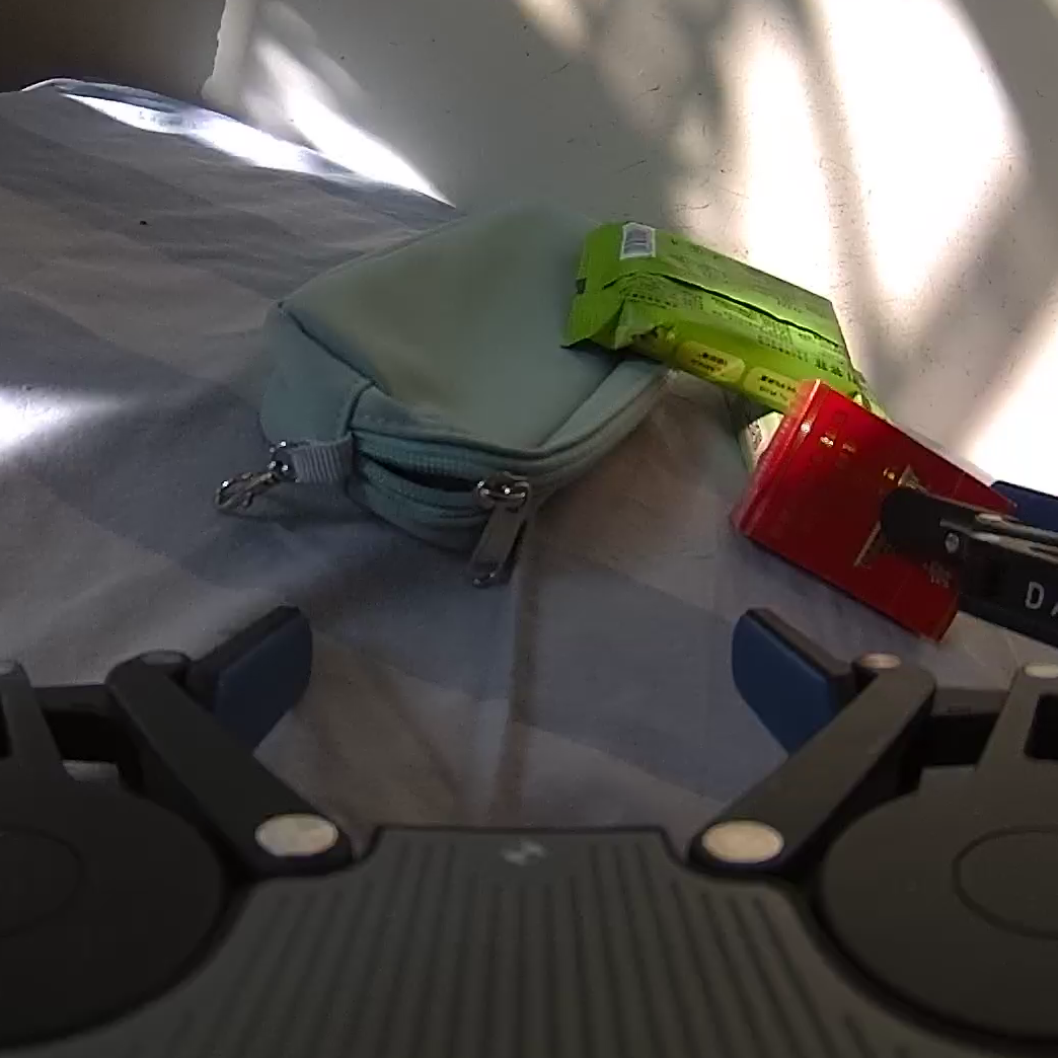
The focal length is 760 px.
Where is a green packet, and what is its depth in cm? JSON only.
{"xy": [658, 292], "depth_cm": 27.3}
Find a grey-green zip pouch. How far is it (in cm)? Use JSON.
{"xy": [427, 388], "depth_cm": 19.6}
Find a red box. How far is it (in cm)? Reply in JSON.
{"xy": [832, 461], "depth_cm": 22.4}
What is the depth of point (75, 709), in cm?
8.0
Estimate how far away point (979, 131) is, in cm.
32.7
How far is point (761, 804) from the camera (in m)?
0.065
